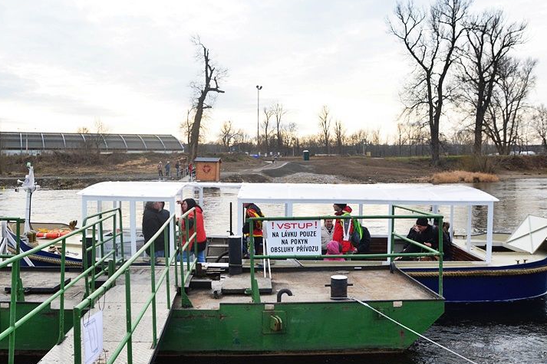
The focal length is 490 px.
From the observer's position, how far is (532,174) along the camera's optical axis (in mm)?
60080

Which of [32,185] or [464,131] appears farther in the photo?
[464,131]

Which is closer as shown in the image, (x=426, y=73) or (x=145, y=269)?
(x=145, y=269)

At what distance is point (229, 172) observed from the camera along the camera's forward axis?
178 ft

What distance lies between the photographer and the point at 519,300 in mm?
11412

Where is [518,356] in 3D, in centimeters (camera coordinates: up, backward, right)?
(-307, -895, 429)

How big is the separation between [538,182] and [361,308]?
48.0 metres

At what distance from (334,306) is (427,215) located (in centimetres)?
222

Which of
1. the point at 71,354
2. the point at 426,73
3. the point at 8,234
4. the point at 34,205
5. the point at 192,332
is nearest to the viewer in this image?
the point at 71,354

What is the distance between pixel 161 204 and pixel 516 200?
2947 centimetres

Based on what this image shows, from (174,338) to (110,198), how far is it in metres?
4.53

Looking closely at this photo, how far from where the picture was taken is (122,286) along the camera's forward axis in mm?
8446

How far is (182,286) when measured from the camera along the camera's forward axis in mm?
7636

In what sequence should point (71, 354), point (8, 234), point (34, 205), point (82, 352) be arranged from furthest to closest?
1. point (34, 205)
2. point (8, 234)
3. point (71, 354)
4. point (82, 352)

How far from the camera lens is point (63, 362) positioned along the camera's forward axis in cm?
563

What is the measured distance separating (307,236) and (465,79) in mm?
56224

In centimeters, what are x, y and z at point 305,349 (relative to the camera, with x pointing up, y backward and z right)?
(-259, -769, 49)

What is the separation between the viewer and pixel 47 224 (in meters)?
15.0

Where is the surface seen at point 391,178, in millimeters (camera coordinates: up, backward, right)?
(395, -51215, 12057)

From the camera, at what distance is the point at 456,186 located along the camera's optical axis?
1252 centimetres

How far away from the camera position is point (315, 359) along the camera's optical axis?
813 centimetres

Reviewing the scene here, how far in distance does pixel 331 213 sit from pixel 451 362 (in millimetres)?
13478

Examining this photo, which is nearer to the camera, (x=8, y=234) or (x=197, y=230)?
(x=197, y=230)
